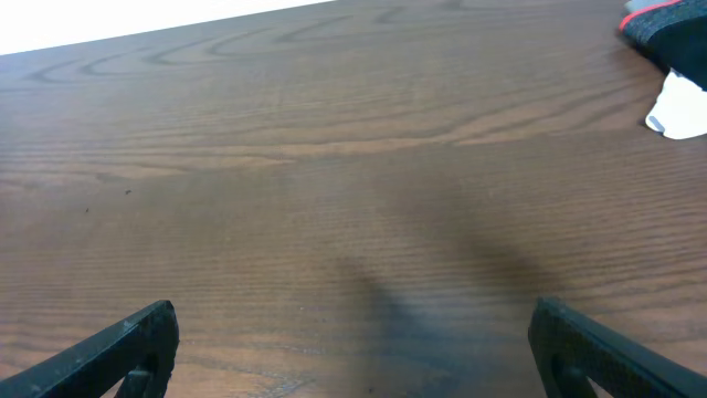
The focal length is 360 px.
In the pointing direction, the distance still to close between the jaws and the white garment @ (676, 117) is 206 mm.
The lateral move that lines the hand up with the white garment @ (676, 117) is 251 mm to the right.
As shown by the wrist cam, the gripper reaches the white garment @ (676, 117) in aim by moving up.
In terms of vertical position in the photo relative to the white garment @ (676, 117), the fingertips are further down.
